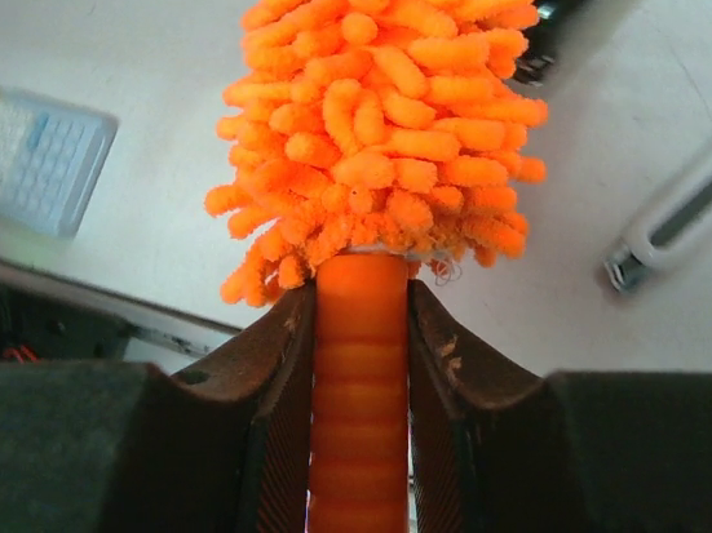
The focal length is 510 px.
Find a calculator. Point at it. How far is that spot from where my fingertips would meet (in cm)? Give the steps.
Where the fingertips would meet: at (365, 288), depth ≈ 14.9 cm
Calculator: at (31, 151), depth ≈ 33.0 cm
Ahead = object depth - fingertip depth = 33.0 - 14.9 = 18.1 cm
Right of the fingertips ≈ -21.9 cm
Down from the fingertips ≈ -6.8 cm
Straight-line distance = √(ahead² + right² + down²) = √(18.1² + (-21.9)² + (-6.8)²) = 29.2 cm
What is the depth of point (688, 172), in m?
0.240
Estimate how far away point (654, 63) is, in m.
0.258
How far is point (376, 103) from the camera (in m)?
0.125
